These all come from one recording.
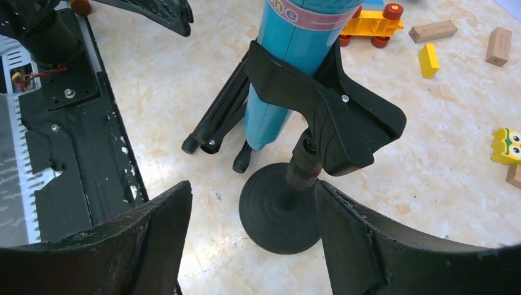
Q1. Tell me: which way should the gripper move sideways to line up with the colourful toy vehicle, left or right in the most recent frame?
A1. right

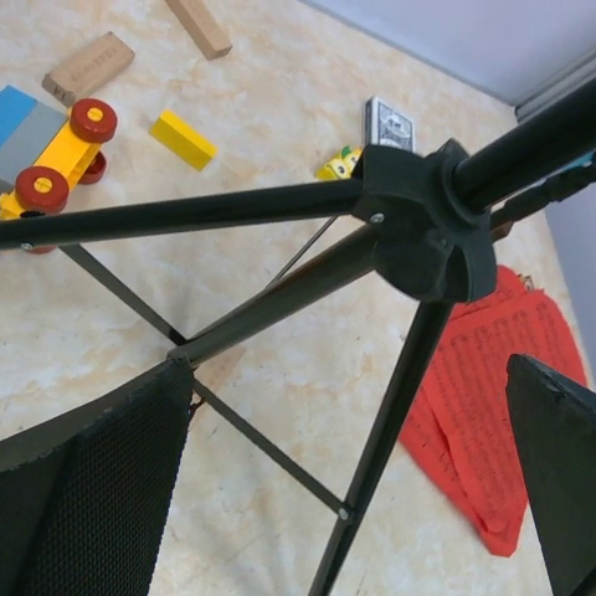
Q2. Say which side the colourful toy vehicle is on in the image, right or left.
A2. left

